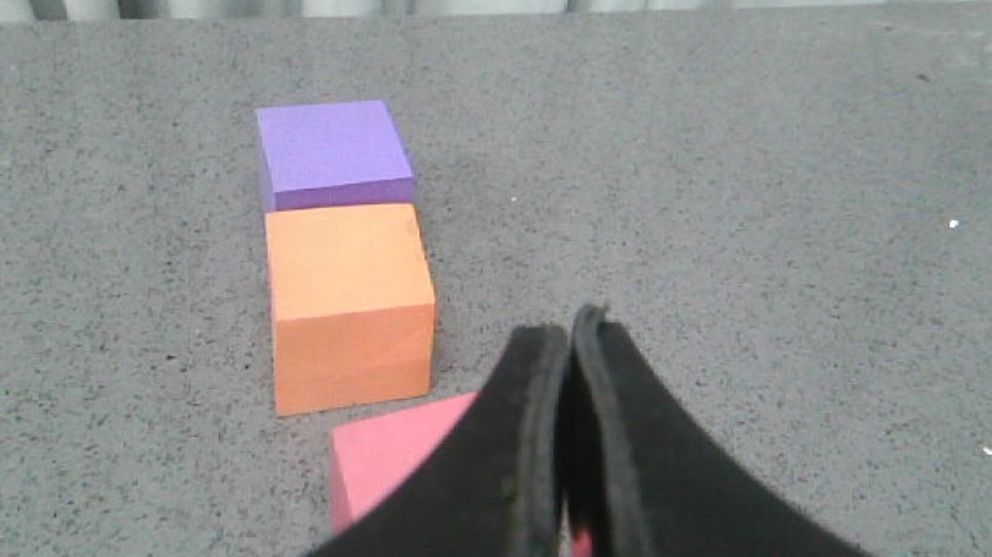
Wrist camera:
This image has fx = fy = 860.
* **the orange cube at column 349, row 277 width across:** 5.9 centimeters
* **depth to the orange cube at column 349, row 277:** 33.7 centimeters
